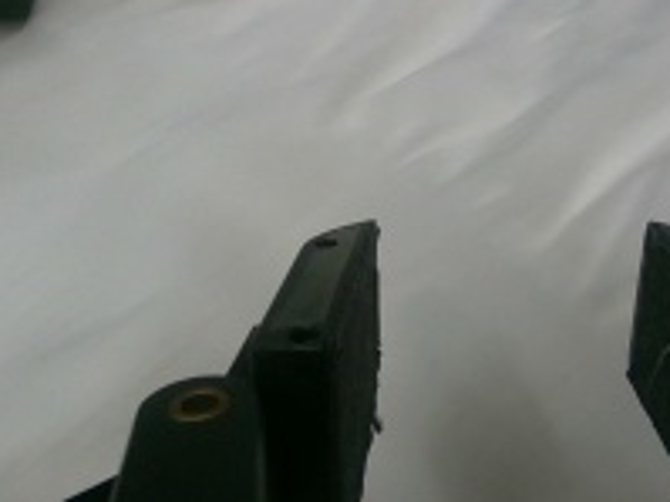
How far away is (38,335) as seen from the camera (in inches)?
7.87

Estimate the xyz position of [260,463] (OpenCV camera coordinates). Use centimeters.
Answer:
(-0.6, 1.8, 6.5)

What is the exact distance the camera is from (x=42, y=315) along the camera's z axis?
0.203 m

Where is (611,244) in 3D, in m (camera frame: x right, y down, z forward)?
(0.075, -0.002, 0.190)

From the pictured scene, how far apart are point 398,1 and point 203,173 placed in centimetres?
9.4

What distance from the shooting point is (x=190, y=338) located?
19.3 cm

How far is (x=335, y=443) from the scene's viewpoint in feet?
0.256

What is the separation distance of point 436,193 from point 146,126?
0.309ft

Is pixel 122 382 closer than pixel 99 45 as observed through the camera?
Yes

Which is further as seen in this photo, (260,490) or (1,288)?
(1,288)

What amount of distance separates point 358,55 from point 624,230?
0.342 feet

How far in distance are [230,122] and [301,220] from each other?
44 millimetres

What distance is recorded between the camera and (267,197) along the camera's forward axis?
8.48 inches

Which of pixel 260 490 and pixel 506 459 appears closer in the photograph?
pixel 260 490

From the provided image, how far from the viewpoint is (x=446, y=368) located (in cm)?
17.7

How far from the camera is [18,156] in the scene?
0.778ft

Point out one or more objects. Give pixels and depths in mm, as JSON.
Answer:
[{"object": "cloth", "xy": [398, 52], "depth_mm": 240}]

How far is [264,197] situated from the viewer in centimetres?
21.6
